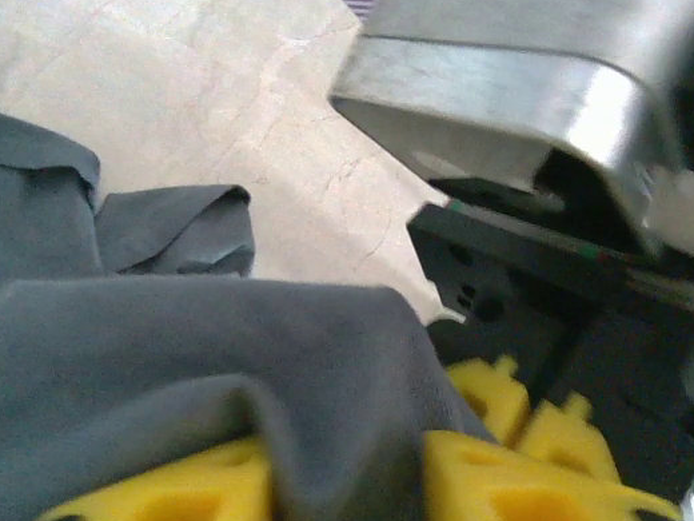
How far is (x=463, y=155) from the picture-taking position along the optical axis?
0.081m

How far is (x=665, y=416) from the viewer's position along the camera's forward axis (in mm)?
86

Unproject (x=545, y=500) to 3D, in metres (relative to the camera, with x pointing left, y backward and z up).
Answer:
(-0.027, -0.071, -0.033)

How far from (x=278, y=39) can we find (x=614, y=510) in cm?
47.1

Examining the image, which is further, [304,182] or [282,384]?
[304,182]

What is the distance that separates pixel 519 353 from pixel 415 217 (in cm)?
4.2

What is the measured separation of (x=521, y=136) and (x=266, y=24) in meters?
0.455

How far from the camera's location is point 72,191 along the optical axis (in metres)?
0.287

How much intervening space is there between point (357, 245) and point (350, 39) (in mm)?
232

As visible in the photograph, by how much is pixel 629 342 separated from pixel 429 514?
0.047 metres

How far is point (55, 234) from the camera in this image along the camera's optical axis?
0.908 feet

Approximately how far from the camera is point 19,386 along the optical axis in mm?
78

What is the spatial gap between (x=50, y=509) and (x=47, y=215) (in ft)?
0.822

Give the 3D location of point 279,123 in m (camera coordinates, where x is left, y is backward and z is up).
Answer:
(0.055, -0.432, 0.113)

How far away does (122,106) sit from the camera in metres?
0.349

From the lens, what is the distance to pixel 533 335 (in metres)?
0.109

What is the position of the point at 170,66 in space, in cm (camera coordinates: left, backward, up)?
(13.0, -38.4, 14.3)

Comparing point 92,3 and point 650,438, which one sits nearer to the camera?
point 650,438

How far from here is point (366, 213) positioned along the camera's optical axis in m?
0.458

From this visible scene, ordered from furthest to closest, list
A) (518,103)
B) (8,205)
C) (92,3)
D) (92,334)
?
(92,3)
(8,205)
(92,334)
(518,103)

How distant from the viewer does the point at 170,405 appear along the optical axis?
78 mm

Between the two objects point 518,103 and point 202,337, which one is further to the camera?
point 202,337

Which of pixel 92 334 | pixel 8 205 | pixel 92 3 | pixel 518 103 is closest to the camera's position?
pixel 518 103
